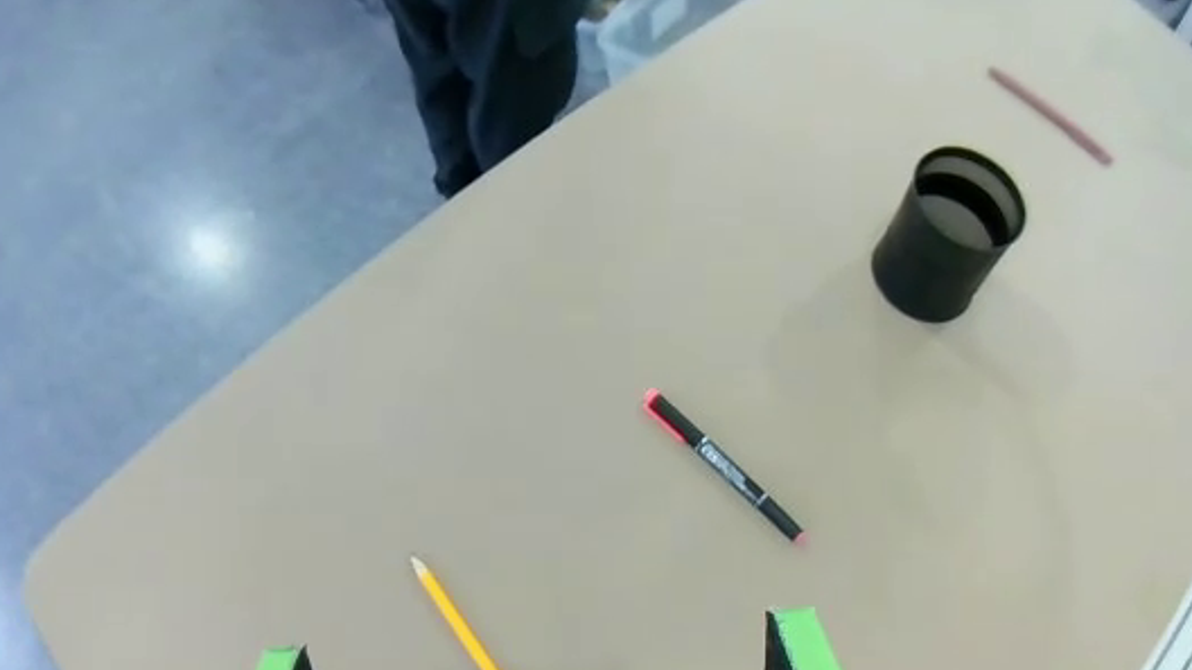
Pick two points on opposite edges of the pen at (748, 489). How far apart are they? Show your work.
True size ≈ 13.6 cm
Opposite edges: (647, 396), (803, 540)
Size in the image = √((803 − 647)² + (540 − 396)²) = 212 px
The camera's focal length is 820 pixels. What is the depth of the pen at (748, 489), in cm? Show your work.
Depth = focal length × true size ÷ size in the image = 820 × 13.6 ÷ 212 = 52.6 cm
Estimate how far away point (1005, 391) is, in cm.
51.5
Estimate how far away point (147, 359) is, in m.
1.663
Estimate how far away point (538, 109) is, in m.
1.150
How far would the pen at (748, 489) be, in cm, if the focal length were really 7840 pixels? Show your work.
Depth = focal length × true size ÷ size in the image = 7840 × 13.6 ÷ 212 = 502.9 cm
